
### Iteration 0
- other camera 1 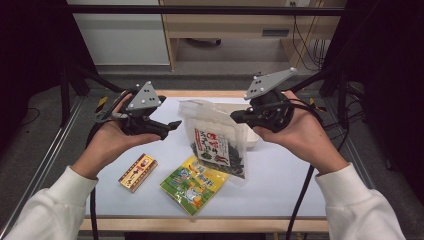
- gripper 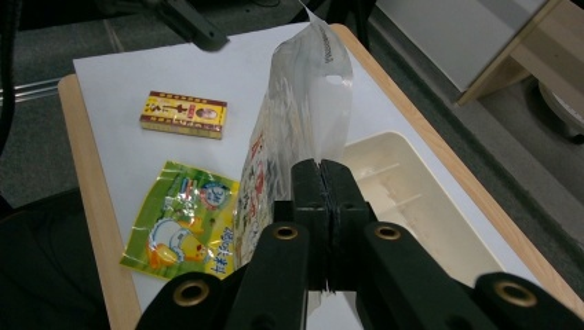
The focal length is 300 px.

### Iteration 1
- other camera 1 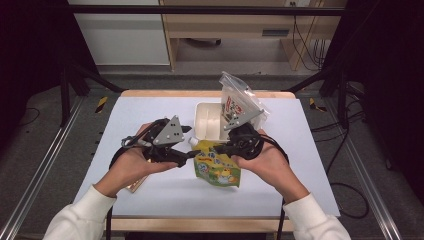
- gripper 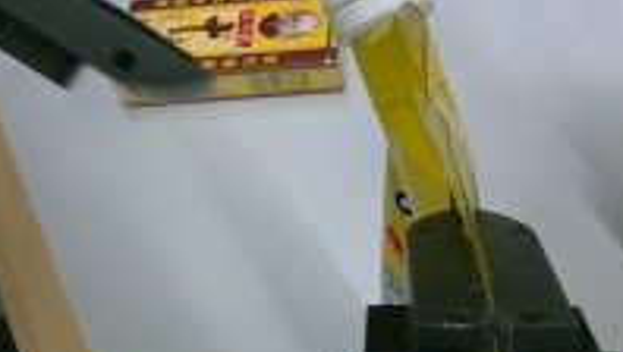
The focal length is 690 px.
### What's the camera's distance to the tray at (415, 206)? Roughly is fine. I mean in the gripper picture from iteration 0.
~42 centimeters.

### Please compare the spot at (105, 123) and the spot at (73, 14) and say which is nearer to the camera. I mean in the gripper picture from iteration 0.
The spot at (105, 123).

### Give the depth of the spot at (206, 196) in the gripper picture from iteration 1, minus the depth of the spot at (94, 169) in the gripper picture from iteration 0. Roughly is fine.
-7 centimeters.

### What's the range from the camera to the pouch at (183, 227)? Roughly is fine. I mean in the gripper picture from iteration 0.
~36 centimeters.

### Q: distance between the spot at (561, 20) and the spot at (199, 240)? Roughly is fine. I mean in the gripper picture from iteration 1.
~22 centimeters.

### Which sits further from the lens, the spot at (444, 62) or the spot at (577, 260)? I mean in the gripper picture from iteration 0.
The spot at (444, 62).

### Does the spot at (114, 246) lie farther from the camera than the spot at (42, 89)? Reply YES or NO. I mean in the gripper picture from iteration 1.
NO.

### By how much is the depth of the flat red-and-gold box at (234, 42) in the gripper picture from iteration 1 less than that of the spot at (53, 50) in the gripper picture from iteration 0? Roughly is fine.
93 centimeters.

